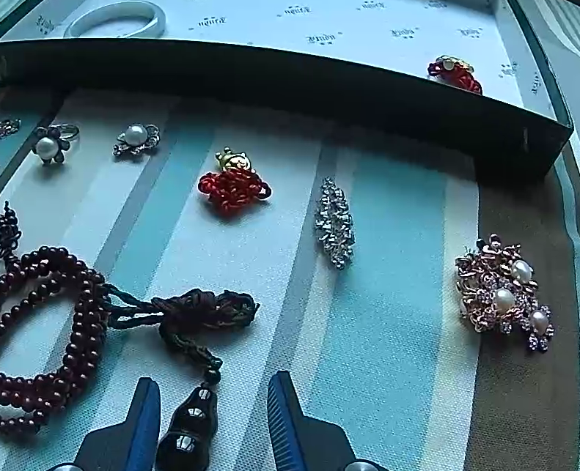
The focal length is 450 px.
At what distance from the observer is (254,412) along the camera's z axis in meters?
0.14

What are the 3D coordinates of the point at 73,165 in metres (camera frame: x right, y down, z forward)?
(-0.101, -0.035, 0.193)

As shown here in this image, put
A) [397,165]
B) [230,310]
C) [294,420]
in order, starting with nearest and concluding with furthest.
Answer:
[294,420] < [230,310] < [397,165]

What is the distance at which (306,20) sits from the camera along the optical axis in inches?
10.88

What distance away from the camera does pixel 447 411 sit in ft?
0.45

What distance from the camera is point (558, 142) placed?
0.19 metres

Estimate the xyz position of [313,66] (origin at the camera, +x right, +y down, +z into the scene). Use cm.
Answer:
(1.2, -7.6, 19.2)

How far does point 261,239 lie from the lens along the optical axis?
174 mm

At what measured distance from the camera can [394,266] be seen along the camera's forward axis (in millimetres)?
170

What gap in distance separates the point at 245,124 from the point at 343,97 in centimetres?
4.9

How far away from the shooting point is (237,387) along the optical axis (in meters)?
0.14

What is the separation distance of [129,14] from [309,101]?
16.7cm

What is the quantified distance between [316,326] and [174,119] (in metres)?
0.12

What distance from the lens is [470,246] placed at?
0.585 feet

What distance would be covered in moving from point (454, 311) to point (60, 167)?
185mm

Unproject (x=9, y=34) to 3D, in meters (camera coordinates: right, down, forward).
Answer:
(-0.176, -0.139, 0.232)

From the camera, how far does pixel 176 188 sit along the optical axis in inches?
7.36

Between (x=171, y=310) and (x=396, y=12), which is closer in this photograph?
(x=171, y=310)

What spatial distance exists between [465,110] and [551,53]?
19.9cm

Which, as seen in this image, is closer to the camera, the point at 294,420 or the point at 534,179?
the point at 294,420

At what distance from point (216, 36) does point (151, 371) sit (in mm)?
210

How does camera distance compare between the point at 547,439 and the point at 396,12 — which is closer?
the point at 547,439

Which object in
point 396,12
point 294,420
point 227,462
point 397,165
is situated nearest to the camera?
point 294,420
